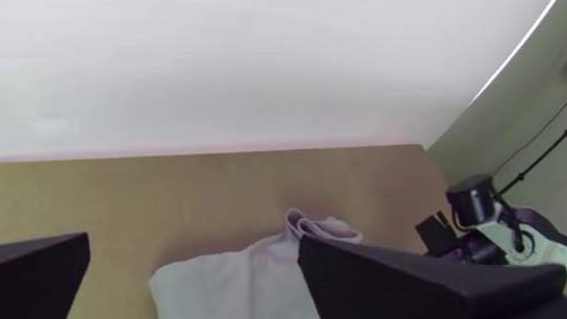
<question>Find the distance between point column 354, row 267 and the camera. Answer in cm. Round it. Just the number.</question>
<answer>8</answer>
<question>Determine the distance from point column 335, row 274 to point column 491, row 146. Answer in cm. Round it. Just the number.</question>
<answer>181</answer>
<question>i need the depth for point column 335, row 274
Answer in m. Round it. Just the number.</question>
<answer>0.09</answer>
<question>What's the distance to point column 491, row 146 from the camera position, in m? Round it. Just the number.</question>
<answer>1.57</answer>
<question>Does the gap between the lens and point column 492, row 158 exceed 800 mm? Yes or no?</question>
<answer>yes</answer>
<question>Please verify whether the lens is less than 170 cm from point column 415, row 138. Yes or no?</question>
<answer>yes</answer>
